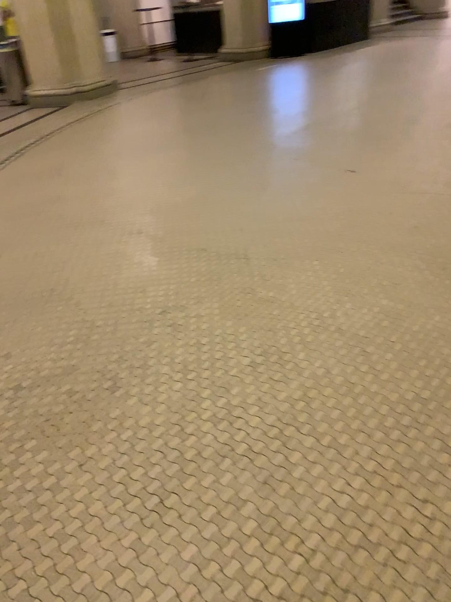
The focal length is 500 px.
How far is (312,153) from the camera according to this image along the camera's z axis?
4391mm

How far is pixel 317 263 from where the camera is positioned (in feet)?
8.71

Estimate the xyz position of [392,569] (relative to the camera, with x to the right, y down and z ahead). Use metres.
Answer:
(0.42, 0.69, 1.25)

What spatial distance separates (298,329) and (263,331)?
152 millimetres

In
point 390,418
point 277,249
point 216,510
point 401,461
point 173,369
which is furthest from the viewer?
point 277,249

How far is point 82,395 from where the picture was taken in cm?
190

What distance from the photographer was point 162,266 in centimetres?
279

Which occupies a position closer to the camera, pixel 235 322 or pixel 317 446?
pixel 317 446

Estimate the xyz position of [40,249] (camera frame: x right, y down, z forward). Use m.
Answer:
(-1.16, -0.28, 3.14)

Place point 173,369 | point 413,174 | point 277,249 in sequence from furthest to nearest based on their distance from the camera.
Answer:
point 413,174
point 277,249
point 173,369

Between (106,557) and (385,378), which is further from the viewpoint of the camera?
(385,378)

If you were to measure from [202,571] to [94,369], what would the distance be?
0.99 meters

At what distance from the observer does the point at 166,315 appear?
2342 millimetres

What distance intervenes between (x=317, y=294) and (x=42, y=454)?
54.5 inches

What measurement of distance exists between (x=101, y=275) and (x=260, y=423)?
1.43 metres

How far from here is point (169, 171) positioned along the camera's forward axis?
4246mm

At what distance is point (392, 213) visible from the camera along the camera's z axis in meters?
3.12

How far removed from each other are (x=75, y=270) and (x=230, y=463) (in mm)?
1664

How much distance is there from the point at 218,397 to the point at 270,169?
2688 mm

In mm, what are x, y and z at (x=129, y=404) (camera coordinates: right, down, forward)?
(-351, 405, 1835)

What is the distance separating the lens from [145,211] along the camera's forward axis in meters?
3.51

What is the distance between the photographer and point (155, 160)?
459 centimetres

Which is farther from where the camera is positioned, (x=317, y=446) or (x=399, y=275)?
(x=399, y=275)
